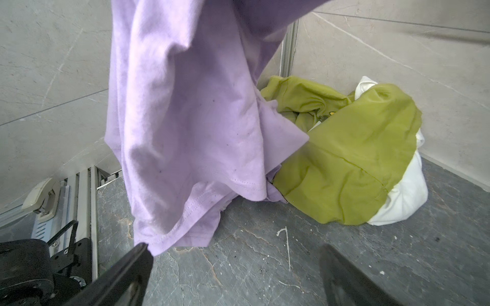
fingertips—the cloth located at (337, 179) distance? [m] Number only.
0.267
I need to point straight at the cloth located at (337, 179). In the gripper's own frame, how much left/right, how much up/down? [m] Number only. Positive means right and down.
[0.179, 0.083]
